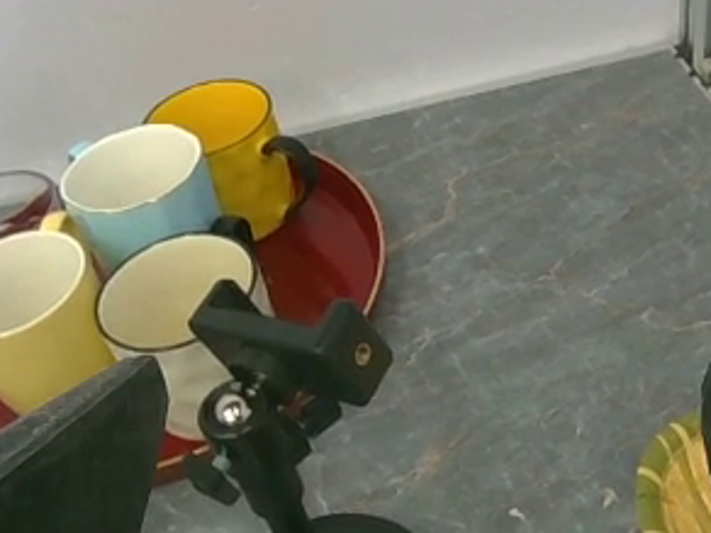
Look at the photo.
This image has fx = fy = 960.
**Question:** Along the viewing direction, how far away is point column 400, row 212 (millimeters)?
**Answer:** 667 millimeters

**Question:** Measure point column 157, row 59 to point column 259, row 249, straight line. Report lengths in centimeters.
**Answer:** 19.1 centimeters

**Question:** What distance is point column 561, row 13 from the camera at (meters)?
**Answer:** 0.762 meters

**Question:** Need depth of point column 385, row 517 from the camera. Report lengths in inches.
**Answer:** 19.4 inches

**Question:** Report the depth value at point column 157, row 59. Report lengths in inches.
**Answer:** 29.3 inches

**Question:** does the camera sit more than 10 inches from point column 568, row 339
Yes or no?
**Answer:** Yes

